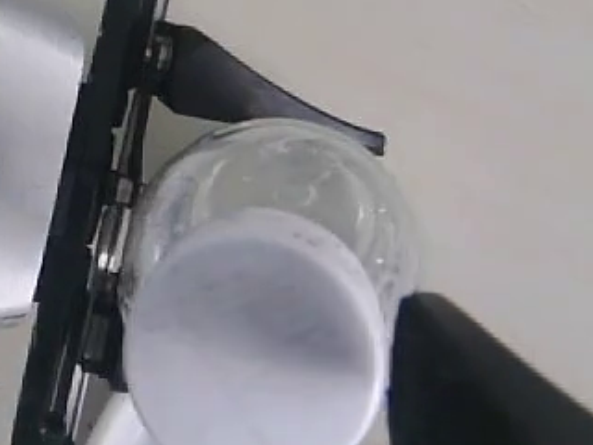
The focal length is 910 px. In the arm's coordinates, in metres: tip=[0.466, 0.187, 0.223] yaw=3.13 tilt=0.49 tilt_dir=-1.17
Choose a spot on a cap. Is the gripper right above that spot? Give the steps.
Cap: pixel (254, 349)
Spot straight below the gripper: (200, 355)
Error right in the picture ≈ 0.007 m
Error up in the picture ≈ 0.002 m
Picture right, in the arm's axes = (cos(yaw), sin(yaw)) = (cos(3.13), sin(3.13)) = (-1.000, 0.012)
Picture up, in the arm's axes = (-sin(yaw), cos(yaw)) = (-0.012, -1.000)
Move = error right * picture right + error up * picture up = 0.007 * (-1.000, 0.012) + 0.002 * (-0.012, -1.000) = (-0.007, -0.002) m
Goal = tip + move = (0.466, 0.187) + (-0.007, -0.002) = (0.459, 0.185) m
Length of the move = sqrt((-0.007)^2 + (-0.002)^2) = 0.007 m
Lined up (within 0.02 m)? 0.007 < 0.02, so yes
